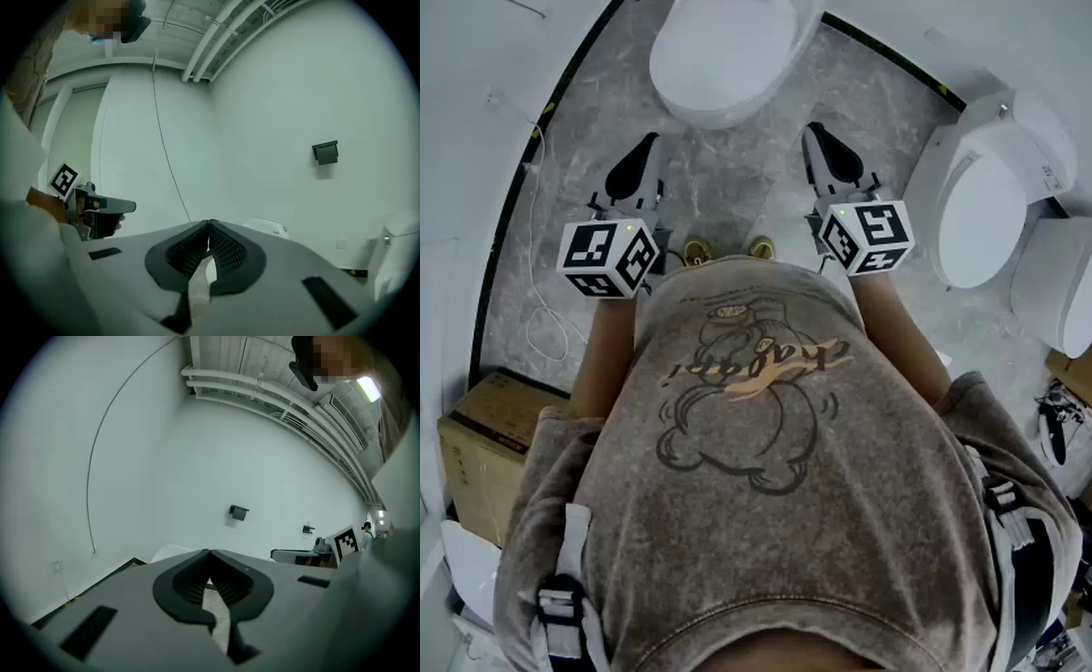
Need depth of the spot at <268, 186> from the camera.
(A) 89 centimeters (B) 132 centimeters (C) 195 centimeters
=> A
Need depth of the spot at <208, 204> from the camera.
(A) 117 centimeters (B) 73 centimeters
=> A
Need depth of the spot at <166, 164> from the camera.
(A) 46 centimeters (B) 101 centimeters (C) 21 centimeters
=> B
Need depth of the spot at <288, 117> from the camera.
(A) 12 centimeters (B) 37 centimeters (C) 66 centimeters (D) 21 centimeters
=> C
